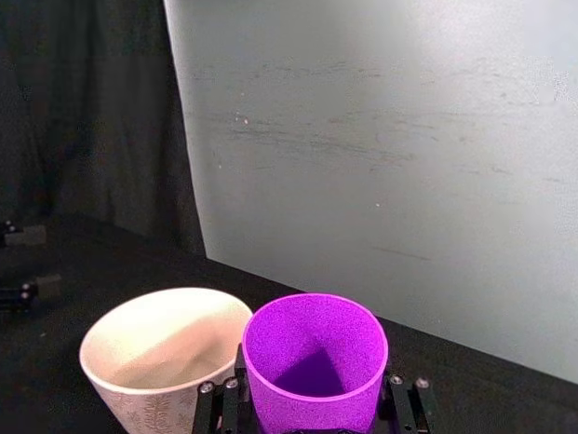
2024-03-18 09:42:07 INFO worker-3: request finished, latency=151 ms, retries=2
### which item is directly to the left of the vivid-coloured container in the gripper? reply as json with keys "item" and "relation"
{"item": "pale cup with a patterned outside", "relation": "next to"}

### I'm trying to tell which is farther from the camera, pixel (x=39, y=33) or pixel (x=106, y=270).
Looking at pixel (x=39, y=33) and pixel (x=106, y=270), the one further back is pixel (x=39, y=33).

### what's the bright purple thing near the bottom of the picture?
it's an open-topped cup, seen between the gripper's fingers.

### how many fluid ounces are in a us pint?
there are 16 us fluid ounces in a us pint.

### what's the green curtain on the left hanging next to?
the curtain is black, and it's next to a grey panel

### Find the distance between the cup at (x=314, y=364) and the camera.
From the look of it, the cup at (x=314, y=364) is 16.0 centimetres from the camera.

### If you measured straight from pixel (x=3, y=362) to pixel (x=444, y=227) with a ruler, what would you get?
The distance from pixel (x=3, y=362) to pixel (x=444, y=227) is 66.0 centimetres.

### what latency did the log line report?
the log reported a latency of 151 ms.

### what's the real distance the cup at (x=314, y=364) to pixel (x=290, y=271)
As the crow flies, the cup at (x=314, y=364) to pixel (x=290, y=271) is 73.8 centimetres.

